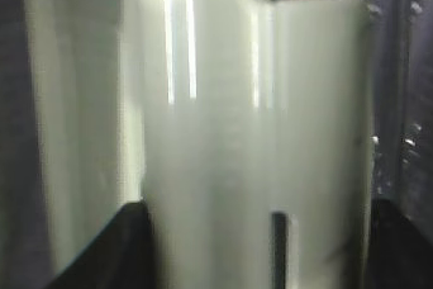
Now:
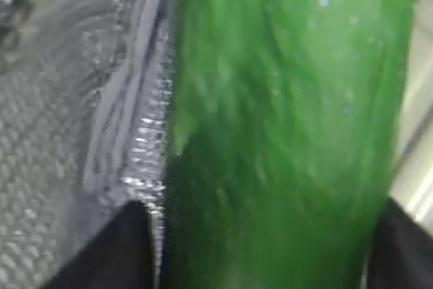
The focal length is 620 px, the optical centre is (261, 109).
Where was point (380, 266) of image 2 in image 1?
on the gripper
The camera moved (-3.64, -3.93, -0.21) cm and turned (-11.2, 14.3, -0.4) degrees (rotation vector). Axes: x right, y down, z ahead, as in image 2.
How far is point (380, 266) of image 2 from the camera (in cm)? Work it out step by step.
Same point in image 1: it moves with the camera, so can't triangulate
Depth ≈ 9.4 cm
